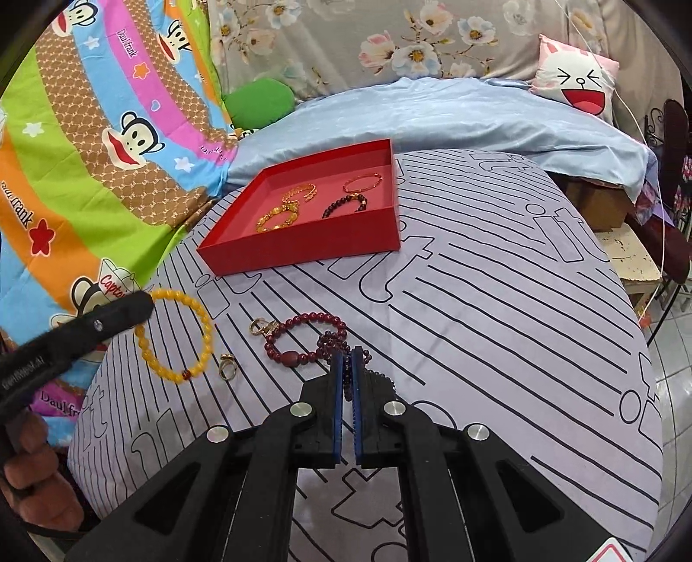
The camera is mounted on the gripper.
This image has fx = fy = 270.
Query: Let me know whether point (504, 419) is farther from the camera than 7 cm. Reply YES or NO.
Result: YES
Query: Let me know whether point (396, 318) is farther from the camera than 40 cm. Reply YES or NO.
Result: NO
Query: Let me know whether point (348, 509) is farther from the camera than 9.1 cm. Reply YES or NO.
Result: YES
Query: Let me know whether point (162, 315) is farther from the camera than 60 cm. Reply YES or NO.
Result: NO
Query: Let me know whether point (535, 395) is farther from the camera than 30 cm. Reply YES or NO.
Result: NO
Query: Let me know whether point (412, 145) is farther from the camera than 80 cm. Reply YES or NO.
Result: NO
